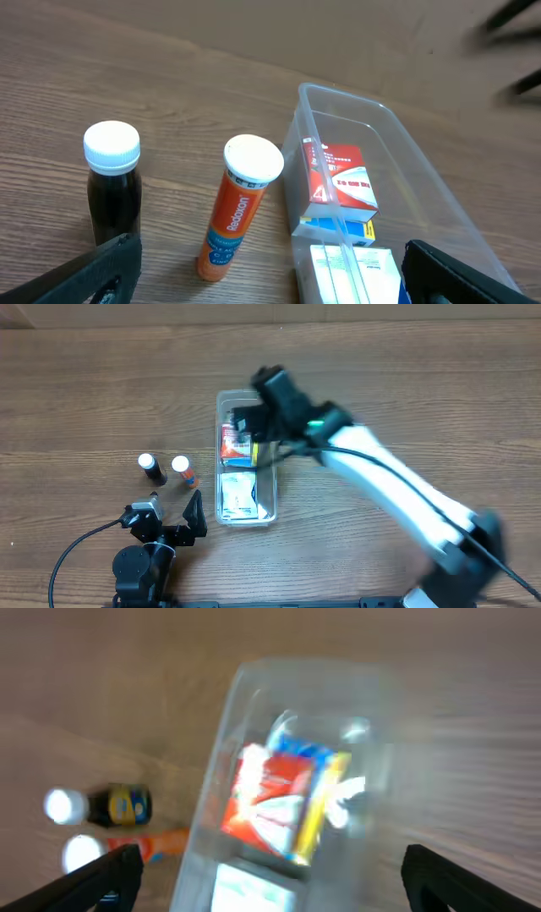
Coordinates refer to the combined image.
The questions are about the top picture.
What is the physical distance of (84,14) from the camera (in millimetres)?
498

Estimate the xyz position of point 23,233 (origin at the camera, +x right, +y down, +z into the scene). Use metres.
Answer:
(-0.191, 0.062, 0.208)

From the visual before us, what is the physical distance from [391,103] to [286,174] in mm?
442

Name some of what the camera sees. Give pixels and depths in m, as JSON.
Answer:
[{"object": "container", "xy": [423, 180], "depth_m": 0.280}, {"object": "dark bottle", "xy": [112, 190], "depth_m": 0.165}, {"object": "orange tube", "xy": [238, 212], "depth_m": 0.161}]

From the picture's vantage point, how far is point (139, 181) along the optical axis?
183mm

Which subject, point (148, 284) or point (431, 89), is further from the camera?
point (431, 89)

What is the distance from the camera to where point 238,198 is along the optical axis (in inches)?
6.05

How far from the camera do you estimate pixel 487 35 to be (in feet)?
1.930

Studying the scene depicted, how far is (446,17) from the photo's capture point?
560 mm

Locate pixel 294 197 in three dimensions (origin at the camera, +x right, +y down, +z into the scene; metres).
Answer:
(0.024, 0.047, 0.294)

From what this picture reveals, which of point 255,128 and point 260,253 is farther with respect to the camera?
point 255,128

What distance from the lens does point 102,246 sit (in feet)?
0.261

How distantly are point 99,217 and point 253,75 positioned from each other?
15.95 inches

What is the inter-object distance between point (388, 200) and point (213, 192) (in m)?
0.215

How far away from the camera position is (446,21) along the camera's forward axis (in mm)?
567

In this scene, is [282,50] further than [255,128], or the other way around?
[282,50]

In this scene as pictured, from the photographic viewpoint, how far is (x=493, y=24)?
0.573 m

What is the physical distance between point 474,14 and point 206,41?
1.822 feet
